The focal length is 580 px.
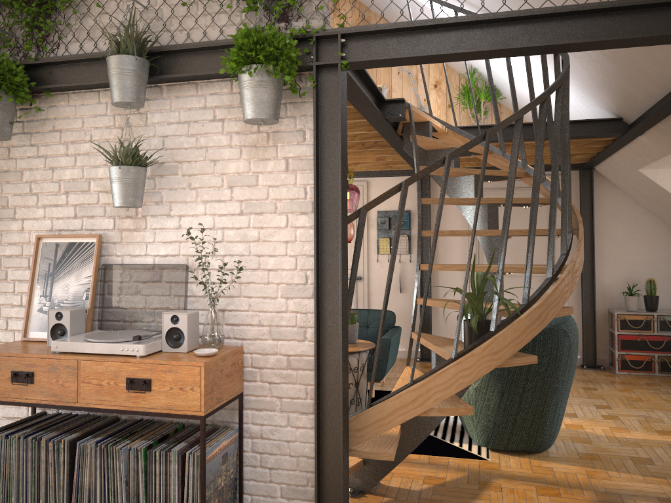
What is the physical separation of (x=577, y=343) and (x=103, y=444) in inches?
123

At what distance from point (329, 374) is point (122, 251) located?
52.0 inches

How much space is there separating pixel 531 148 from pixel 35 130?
167 inches

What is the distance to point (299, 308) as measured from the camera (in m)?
2.91

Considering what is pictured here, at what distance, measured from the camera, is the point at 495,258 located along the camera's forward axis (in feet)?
12.5

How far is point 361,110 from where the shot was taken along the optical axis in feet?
12.4

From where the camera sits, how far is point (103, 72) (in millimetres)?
3182

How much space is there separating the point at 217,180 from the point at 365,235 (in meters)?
4.71

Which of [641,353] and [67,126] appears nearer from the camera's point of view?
[67,126]

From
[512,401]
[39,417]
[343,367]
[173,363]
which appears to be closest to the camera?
[173,363]

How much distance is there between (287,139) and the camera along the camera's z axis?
2951 mm

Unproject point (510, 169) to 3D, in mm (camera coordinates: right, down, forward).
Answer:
(936, -307, 3101)

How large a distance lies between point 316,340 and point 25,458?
4.88ft

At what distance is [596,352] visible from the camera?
6.79 metres

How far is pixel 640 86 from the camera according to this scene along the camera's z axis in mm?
3962

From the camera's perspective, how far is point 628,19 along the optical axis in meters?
2.53

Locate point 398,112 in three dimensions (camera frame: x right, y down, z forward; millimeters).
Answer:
(445, -815, 4131)

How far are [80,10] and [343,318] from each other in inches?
89.6

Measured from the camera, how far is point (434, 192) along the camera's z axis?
7.45m

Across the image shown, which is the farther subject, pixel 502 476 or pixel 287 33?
pixel 502 476

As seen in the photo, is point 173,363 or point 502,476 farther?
point 502,476

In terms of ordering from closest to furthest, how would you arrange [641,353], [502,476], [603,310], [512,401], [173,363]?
1. [173,363]
2. [502,476]
3. [512,401]
4. [641,353]
5. [603,310]

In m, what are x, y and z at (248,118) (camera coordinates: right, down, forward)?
(-0.41, -0.51, 2.74)
